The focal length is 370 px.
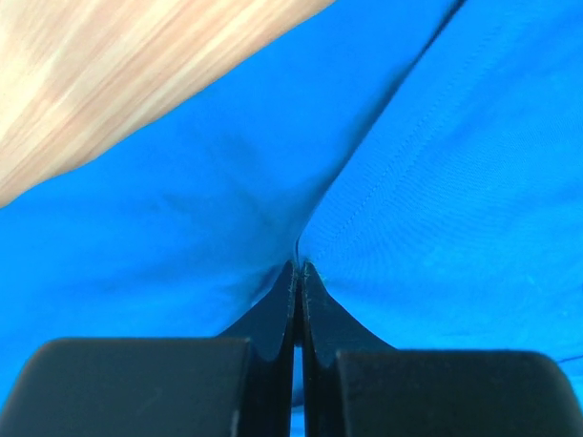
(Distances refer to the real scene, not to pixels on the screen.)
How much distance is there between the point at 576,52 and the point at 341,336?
5.18 inches

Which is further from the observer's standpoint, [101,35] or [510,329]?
[510,329]

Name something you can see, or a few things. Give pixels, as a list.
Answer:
- teal cloth (299, 267)

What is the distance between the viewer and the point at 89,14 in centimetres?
13.9

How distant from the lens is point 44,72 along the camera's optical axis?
0.15 meters

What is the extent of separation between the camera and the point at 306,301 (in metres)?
0.10

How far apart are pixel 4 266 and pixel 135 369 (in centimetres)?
17.4

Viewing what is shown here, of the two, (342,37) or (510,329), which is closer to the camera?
(342,37)

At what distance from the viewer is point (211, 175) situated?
145 mm

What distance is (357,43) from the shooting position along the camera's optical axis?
13.1 cm

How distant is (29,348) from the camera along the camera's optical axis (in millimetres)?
179

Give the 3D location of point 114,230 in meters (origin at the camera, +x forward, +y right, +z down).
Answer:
(0.155, -0.073, 0.005)

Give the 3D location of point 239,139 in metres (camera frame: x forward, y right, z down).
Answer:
(0.141, -0.019, -0.029)

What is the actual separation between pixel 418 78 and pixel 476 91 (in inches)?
0.86

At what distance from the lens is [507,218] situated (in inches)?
5.67

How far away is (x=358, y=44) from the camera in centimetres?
13.1

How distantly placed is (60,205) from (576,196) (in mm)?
205
